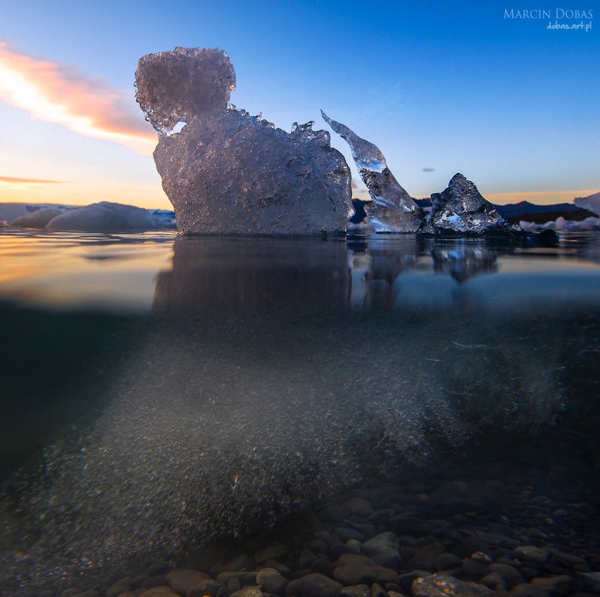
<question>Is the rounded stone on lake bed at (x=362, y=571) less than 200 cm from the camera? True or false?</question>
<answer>True</answer>
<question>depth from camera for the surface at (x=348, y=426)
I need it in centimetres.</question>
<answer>Roughly 100.0 cm</answer>
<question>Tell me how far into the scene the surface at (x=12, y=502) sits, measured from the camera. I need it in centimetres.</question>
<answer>Roughly 94.9 cm</answer>
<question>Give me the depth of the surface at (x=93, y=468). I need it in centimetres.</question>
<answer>Roughly 97.2 cm</answer>
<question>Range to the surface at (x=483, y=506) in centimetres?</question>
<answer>Roughly 93.3 cm</answer>
